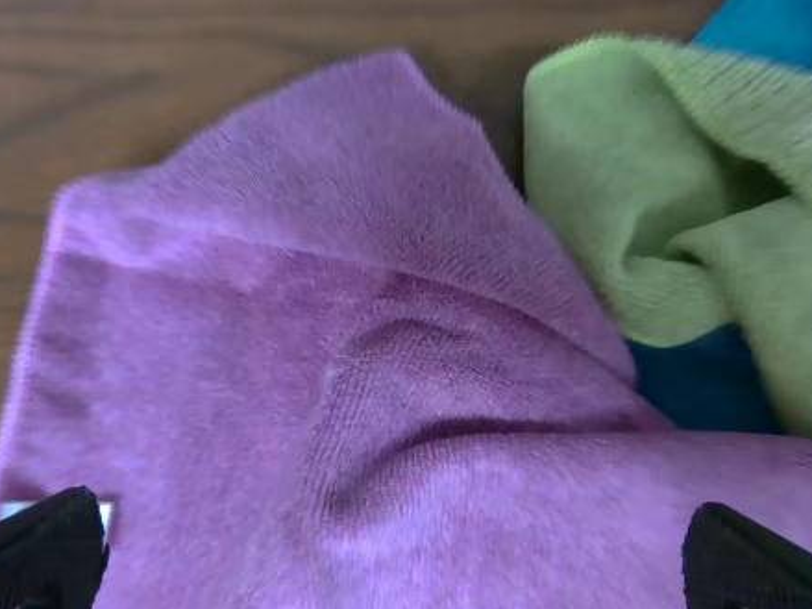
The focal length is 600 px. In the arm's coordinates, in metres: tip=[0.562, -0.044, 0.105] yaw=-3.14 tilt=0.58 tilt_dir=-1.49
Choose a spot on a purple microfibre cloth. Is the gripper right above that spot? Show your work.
Purple microfibre cloth: pixel (324, 374)
Spot straight below the gripper: (406, 484)
Error right in the picture ≈ -0.029 m
Error up in the picture ≈ 0.035 m
Picture right, in the arm's axes = (cos(yaw), sin(yaw)) = (cos(-3.14), sin(-3.14)) = (-1.000, -0.002)
Picture up, in the arm's axes = (-sin(yaw), cos(yaw)) = (0.002, -1.000)
Move = error right × picture right + error up × picture up = -0.029 × (-1.000, -0.002) + 0.035 × (0.002, -1.000) = (0.029, -0.035) m
Target = tip + move = (0.562, -0.044) + (0.029, -0.035) = (0.591, -0.079) m
Length of the move = √(0.029² + (-0.035)²) = 0.045 m
Lined up (within 0.02 m)? 0.045 ≥ 0.02, so no
